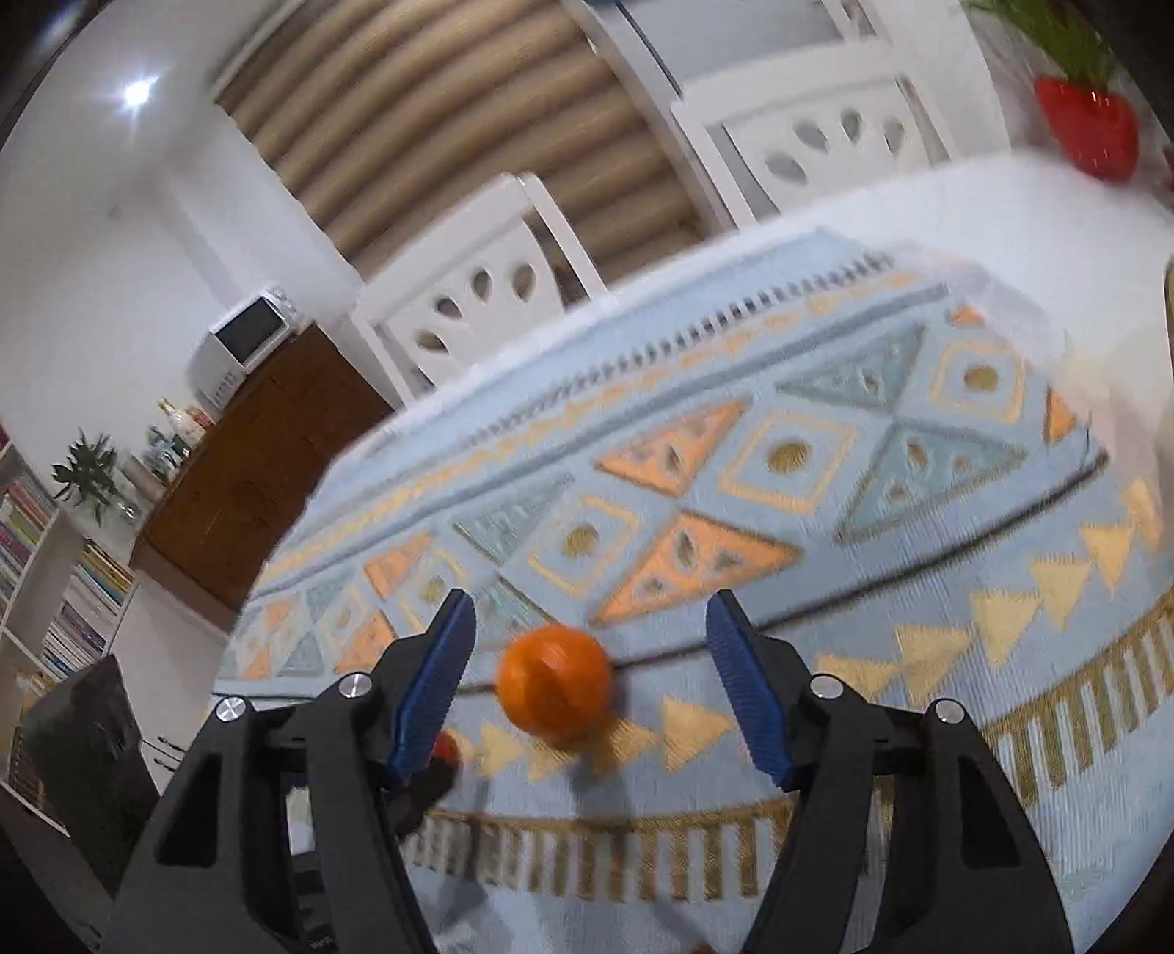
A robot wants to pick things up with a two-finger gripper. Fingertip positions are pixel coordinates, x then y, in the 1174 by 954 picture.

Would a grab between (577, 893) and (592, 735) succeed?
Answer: No

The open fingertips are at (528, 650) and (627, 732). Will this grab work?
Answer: Yes

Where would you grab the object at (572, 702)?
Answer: [[535, 766], [610, 616]]

